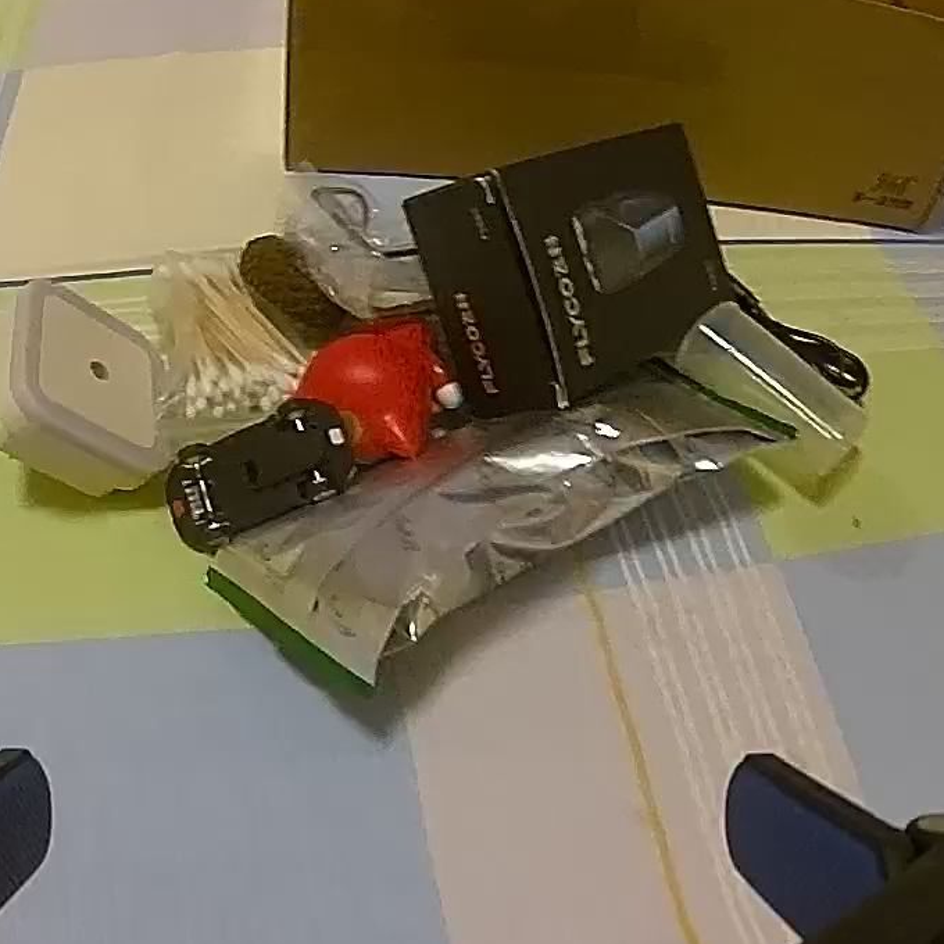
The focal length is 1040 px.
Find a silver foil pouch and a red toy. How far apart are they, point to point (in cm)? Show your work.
Silver foil pouch: at (489, 518), depth ≈ 29.1 cm
Red toy: at (376, 386), depth ≈ 34.1 cm
Gap across the image ≈ 5.4 cm
Depth gap = 34.1 − 29.1 = 5.0 cm
Straight-line distance = √(gap across the image² + depth gap²) = √(5.4² + 5.0²) = 7.4 cm
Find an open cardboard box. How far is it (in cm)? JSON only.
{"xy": [612, 45], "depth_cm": 39.9}
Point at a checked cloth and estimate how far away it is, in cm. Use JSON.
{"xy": [170, 782], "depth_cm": 29.4}
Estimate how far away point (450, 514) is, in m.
0.295
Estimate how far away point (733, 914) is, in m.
0.282
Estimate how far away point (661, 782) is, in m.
0.306
